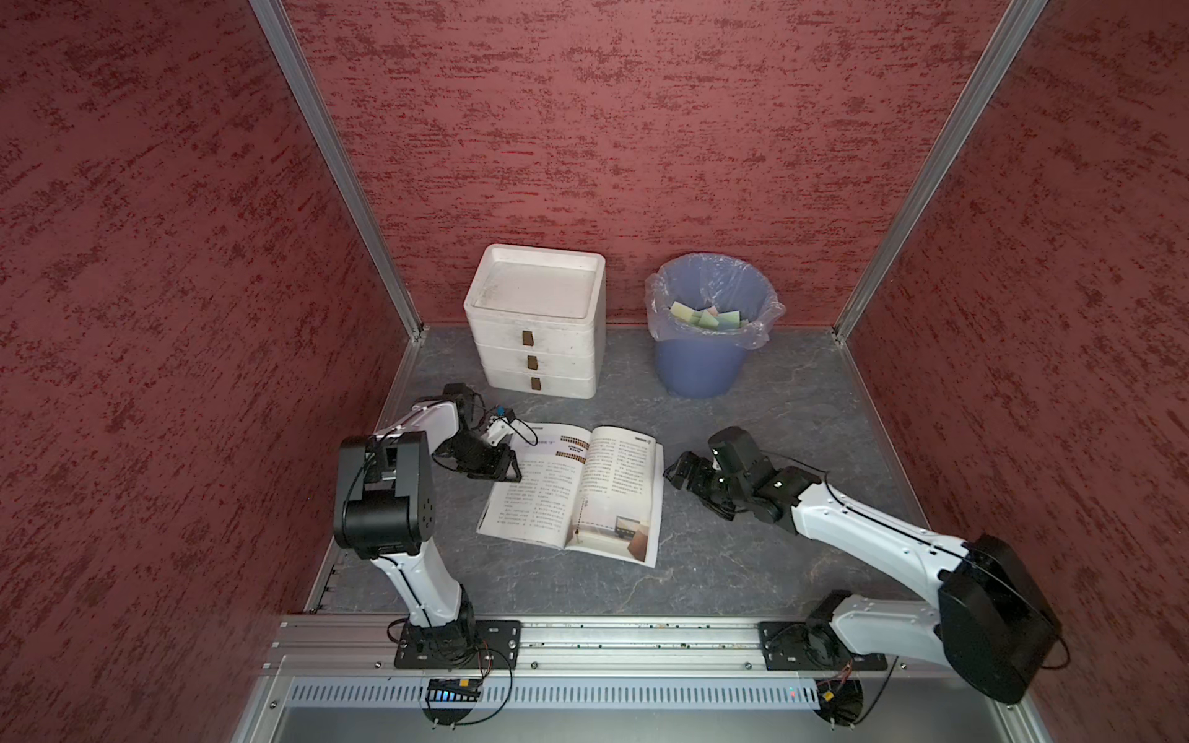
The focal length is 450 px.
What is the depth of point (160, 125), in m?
0.557
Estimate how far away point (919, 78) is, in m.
0.800
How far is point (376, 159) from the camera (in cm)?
91.2
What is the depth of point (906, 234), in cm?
101.2
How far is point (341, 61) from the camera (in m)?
0.780
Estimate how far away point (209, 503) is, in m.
0.629
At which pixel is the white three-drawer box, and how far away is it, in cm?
(537, 317), 90.7 cm
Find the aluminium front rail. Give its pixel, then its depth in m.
(561, 649), 0.767 m
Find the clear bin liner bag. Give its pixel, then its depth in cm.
(692, 281), 100.6 cm
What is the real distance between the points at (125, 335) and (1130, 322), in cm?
123.7
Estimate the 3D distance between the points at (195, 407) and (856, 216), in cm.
124.8
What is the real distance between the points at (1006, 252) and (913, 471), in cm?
48.6
